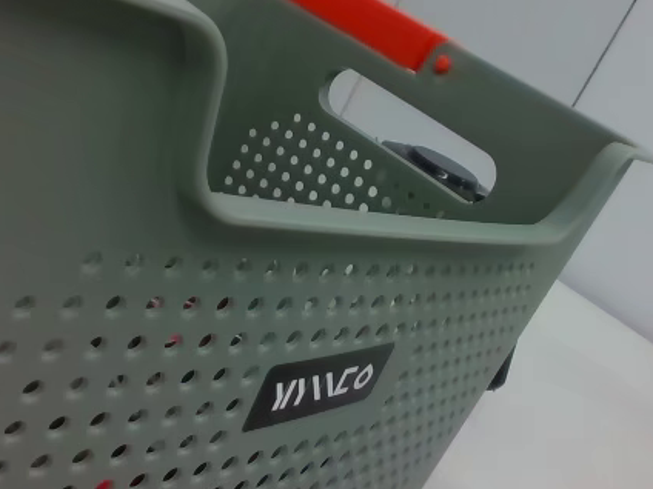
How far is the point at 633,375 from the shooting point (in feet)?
2.545

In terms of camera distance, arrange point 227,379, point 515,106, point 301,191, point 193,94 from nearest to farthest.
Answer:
point 193,94, point 227,379, point 515,106, point 301,191

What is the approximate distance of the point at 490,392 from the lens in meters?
0.596

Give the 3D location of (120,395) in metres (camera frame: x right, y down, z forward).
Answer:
(-0.045, 0.033, 0.208)

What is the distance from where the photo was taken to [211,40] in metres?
0.157

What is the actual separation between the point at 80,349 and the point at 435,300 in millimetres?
127

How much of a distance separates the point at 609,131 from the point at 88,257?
0.277 meters

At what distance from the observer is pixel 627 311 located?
36.54 inches

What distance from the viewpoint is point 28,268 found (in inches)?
6.73

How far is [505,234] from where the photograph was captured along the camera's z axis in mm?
286

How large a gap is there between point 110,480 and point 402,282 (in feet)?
0.309

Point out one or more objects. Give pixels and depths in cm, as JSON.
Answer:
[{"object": "black label", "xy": [316, 385], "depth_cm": 26.2}]

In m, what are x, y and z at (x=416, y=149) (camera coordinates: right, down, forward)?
(0.053, -0.056, 0.552)

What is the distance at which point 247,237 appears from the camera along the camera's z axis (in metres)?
0.204

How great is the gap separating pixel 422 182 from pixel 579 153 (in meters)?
0.082

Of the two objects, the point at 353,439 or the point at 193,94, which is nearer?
the point at 193,94

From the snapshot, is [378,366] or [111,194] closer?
[111,194]

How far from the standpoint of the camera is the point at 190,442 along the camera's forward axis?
0.235 metres
